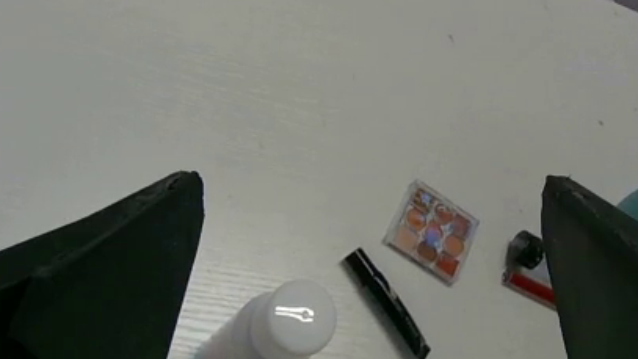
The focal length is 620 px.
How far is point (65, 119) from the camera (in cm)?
44.0
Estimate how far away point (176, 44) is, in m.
0.510
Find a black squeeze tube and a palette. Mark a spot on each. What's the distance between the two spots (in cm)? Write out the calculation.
Black squeeze tube: at (359, 264), depth ≈ 47.6 cm
Palette: at (431, 229), depth ≈ 53.1 cm
Gap in the image plane ≈ 6.2 cm
Depth gap = 53.1 − 47.6 = 5.5 cm
Straight-line distance = √(gap in the image plane² + depth gap²) = √(6.2² + 5.5²) = 8.3 cm
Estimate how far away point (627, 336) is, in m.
0.094
